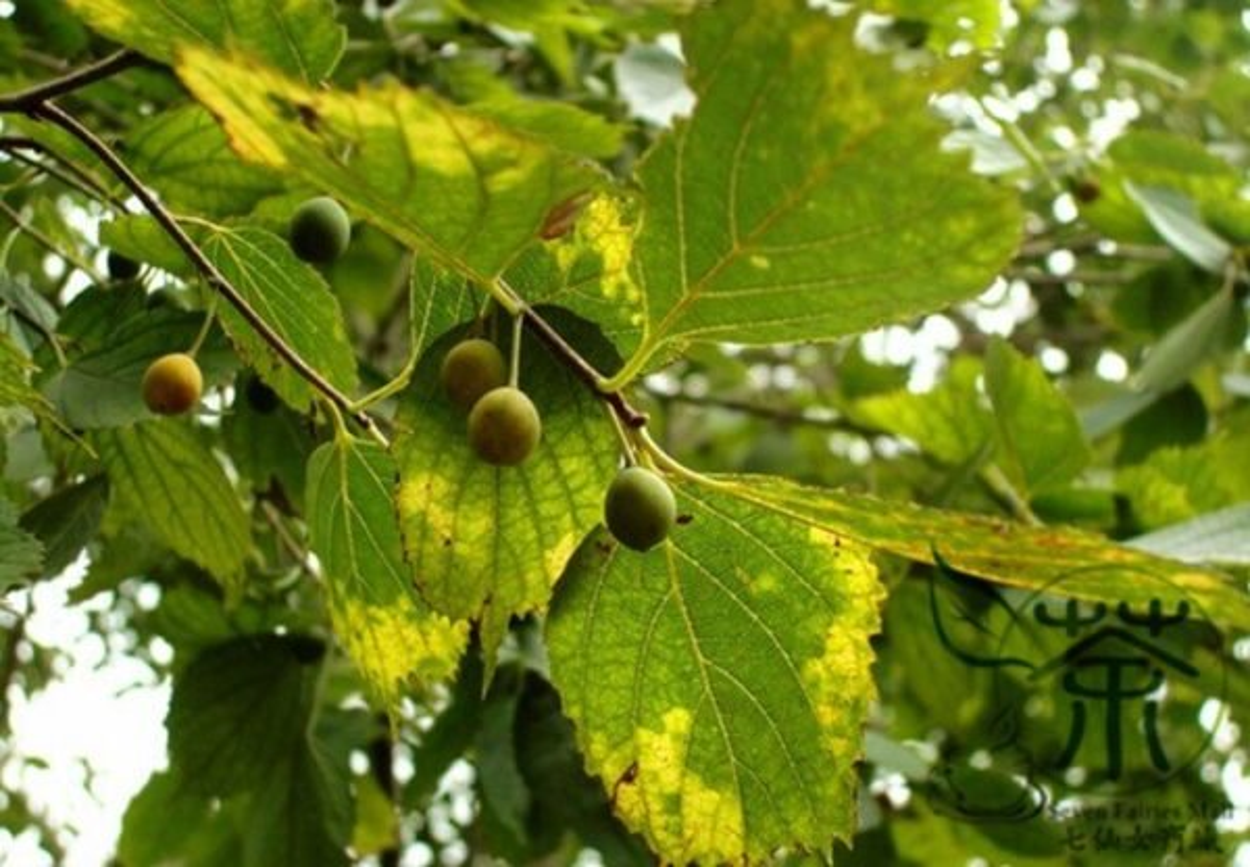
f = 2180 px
What's the camera's distance to the thin twig at (203, 261)?

321 mm

Under 700 mm from the camera, the green berry at (505, 426)? (Y/N)

Y

I want to know how far the green leaf at (396, 159) is from the camera.

266 mm

Is point (361, 142) or point (728, 734) the nearer one?

point (361, 142)

